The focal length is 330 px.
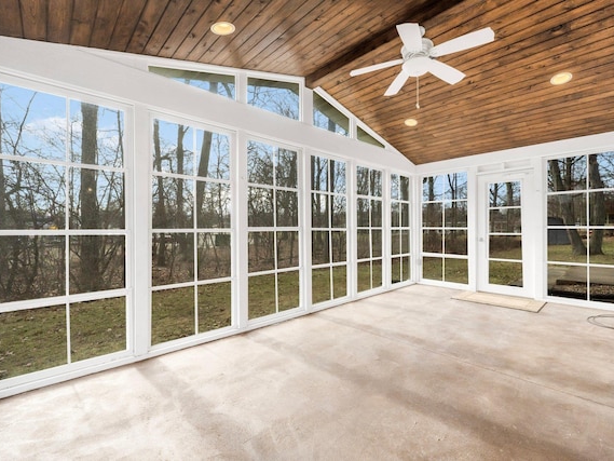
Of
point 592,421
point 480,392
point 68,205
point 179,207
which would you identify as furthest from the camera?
point 179,207

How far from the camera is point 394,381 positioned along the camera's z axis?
2.56 metres

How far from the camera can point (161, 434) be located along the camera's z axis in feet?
6.60

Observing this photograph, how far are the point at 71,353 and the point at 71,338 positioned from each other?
0.41ft

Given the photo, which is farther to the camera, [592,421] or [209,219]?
[209,219]

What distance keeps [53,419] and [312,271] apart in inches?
122

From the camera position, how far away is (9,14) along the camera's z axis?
2.25m

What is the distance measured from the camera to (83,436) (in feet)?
6.63

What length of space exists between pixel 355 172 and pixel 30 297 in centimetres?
423

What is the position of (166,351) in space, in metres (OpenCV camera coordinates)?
(-1.36, 1.18, 3.24)

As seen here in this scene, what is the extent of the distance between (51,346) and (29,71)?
7.09ft

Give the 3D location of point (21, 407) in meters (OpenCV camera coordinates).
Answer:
(-1.99, 1.24, 2.36)

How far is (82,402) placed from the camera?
2.41 metres

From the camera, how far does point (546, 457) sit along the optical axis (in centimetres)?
170

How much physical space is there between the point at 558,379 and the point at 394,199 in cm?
408

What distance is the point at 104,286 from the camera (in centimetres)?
297

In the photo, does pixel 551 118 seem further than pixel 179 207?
Yes

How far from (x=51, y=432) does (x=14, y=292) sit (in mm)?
1130

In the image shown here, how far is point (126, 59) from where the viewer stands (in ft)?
9.98

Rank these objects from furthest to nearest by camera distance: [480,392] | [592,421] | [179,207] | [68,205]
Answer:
[179,207]
[68,205]
[480,392]
[592,421]

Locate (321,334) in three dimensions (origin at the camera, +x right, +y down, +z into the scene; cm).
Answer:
(17, 118, 371)

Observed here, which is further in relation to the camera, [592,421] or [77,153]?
[77,153]

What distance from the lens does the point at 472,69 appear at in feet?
12.0
